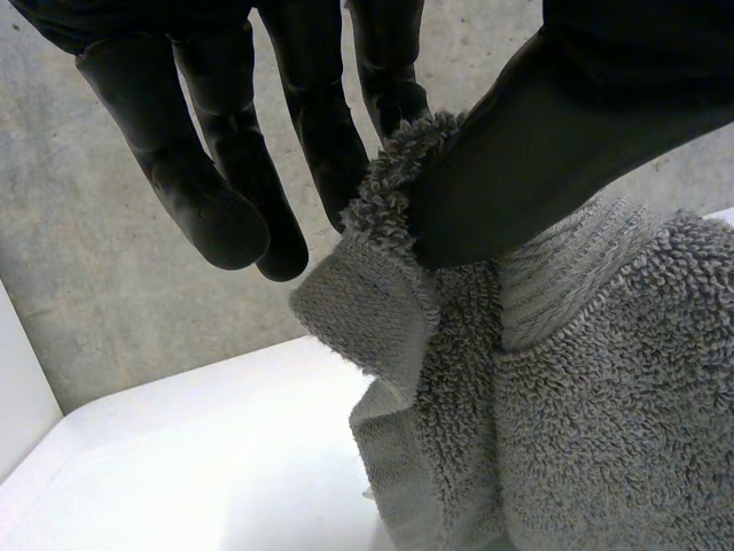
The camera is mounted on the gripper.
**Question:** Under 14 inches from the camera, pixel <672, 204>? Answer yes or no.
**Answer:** No.

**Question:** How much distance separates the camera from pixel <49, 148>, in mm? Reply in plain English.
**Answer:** From the lens, pixel <49, 148> is about 555 millimetres away.

